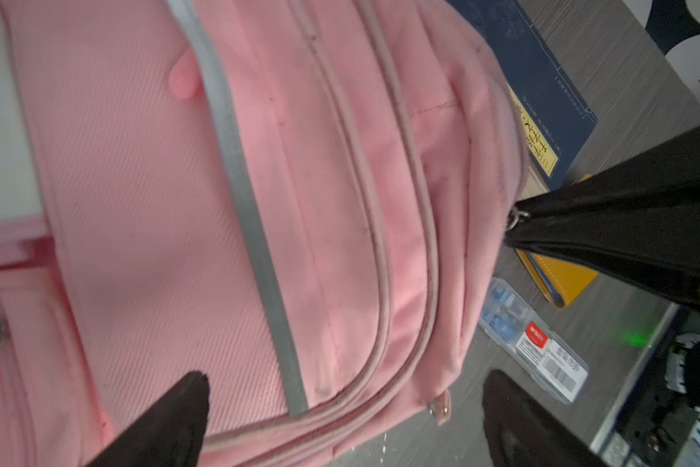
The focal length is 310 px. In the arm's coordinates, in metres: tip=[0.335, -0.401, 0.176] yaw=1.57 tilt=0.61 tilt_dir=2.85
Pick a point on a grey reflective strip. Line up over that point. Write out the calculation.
Grey reflective strip: pixel (219, 84)
Spot straight below the gripper: (316, 344)
Error right in the image ≈ -0.044 m
Error up in the image ≈ 0.107 m
Image right, in the arm's axes = (cos(yaw), sin(yaw)) = (cos(1.57), sin(1.57)) = (0.001, 1.000)
Image up, in the arm's axes = (-sin(yaw), cos(yaw)) = (-1.000, 0.001)
Move = error right * image right + error up * image up = -0.044 * (0.001, 1.000) + 0.107 * (-1.000, 0.001) = (-0.107, -0.044) m
Goal = tip + move = (0.335, -0.401) + (-0.107, -0.044) = (0.228, -0.445) m
Distance to move = sqrt((-0.107)^2 + (-0.044)^2) = 0.116 m
Lined up already (within 0.02 m)? 0.116 >= 0.02, so no
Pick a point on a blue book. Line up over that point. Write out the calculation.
Blue book: pixel (559, 119)
Spot straight below the gripper: (316, 344)
Error right in the image ≈ 0.249 m
Error up in the image ≈ 0.160 m
Image right, in the arm's axes = (cos(yaw), sin(yaw)) = (cos(1.57), sin(1.57)) = (0.001, 1.000)
Image up, in the arm's axes = (-sin(yaw), cos(yaw)) = (-1.000, 0.001)
Move = error right * image right + error up * image up = 0.249 * (0.001, 1.000) + 0.160 * (-1.000, 0.001) = (-0.160, 0.249) m
Goal = tip + move = (0.335, -0.401) + (-0.160, 0.249) = (0.175, -0.152) m
Distance to move = sqrt((-0.160)^2 + 0.249^2) = 0.296 m
Lined up already (within 0.02 m)? 0.296 >= 0.02, so no
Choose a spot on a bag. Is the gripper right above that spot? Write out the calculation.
Bag: pixel (274, 130)
Spot straight below the gripper: (316, 344)
Error right in the image ≈ -0.021 m
Error up in the image ≈ 0.092 m
Image right, in the arm's axes = (cos(yaw), sin(yaw)) = (cos(1.57), sin(1.57)) = (0.001, 1.000)
Image up, in the arm's axes = (-sin(yaw), cos(yaw)) = (-1.000, 0.001)
Move = error right * image right + error up * image up = -0.021 * (0.001, 1.000) + 0.092 * (-1.000, 0.001) = (-0.092, -0.021) m
Goal = tip + move = (0.335, -0.401) + (-0.092, -0.021) = (0.243, -0.422) m
Distance to move = sqrt((-0.092)^2 + (-0.021)^2) = 0.094 m
Lined up (within 0.02 m)? 0.094 >= 0.02, so no
